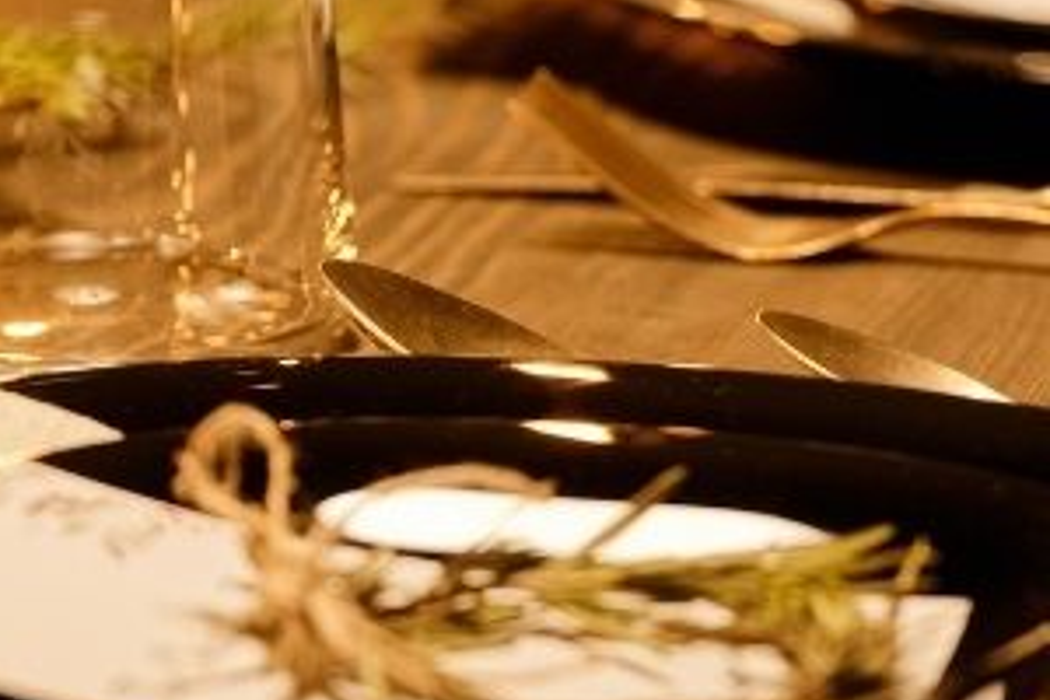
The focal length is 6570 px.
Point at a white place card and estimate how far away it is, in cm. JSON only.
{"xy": [211, 680], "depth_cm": 88.8}
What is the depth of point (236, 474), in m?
0.937
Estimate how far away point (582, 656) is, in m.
0.900
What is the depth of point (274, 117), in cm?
105.5
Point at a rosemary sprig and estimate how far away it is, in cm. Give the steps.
Location: (561, 600)
Endpoints: (183, 502), (897, 670)
Span in pixels = √((897 - 183)² + (670 - 502)²) = 733 px
Physical span ≈ 10.0 cm
Distance = focal length · physical span / span in pixels = 6570 · 10.0 / 733 = 89.6 cm
